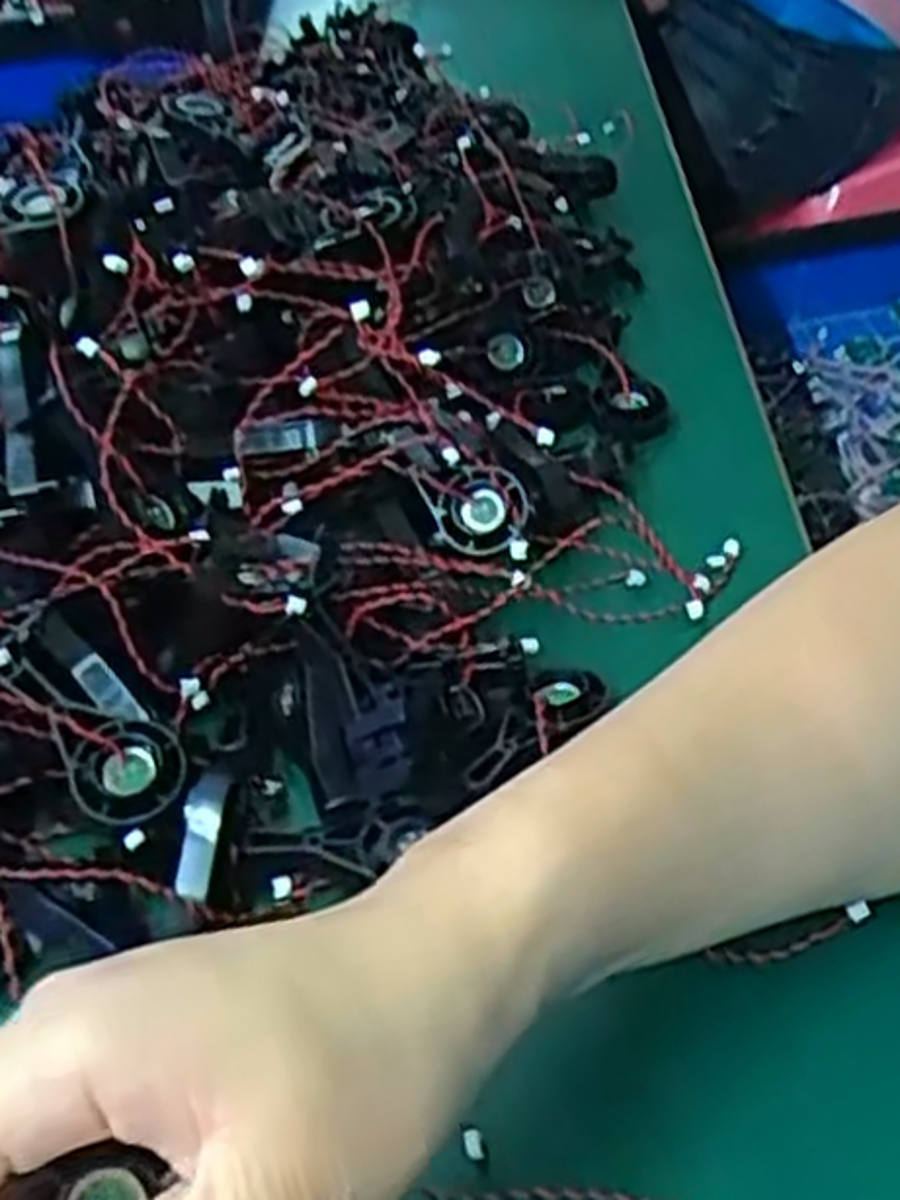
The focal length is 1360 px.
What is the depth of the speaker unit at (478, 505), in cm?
44.5
